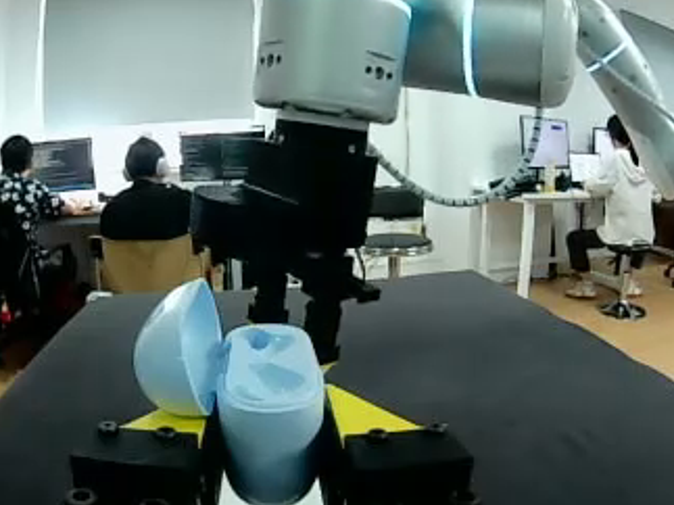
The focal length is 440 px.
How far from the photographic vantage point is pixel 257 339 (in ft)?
0.368

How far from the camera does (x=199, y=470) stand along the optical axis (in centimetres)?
7.4

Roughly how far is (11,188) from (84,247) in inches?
21.98

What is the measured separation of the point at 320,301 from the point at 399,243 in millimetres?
1714

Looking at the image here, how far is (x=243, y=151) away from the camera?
2.615 metres

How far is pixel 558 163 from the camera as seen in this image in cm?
276.0

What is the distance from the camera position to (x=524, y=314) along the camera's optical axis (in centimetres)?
57.7

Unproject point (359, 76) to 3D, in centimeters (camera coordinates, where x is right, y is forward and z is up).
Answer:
(1.5, 23.2, 9.8)

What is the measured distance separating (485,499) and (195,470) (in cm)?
25.6

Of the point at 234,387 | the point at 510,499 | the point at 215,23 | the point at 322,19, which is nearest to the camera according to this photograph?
the point at 234,387

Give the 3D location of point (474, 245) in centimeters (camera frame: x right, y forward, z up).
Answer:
(95.2, 293.2, 4.1)

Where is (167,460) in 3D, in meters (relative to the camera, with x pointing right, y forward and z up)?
(-0.031, 0.073, -0.040)

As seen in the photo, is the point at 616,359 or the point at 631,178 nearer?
the point at 616,359

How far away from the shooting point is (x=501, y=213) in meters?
2.858

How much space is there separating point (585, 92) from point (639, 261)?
1540 mm

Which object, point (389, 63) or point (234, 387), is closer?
point (234, 387)

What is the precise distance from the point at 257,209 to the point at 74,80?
2.952 m

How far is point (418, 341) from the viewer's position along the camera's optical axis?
510 millimetres

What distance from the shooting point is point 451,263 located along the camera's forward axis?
2.991 meters

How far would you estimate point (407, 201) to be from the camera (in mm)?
2155

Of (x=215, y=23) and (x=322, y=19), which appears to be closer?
(x=322, y=19)

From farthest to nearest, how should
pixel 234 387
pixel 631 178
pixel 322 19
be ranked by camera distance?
pixel 631 178 → pixel 322 19 → pixel 234 387

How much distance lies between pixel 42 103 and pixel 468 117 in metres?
2.922
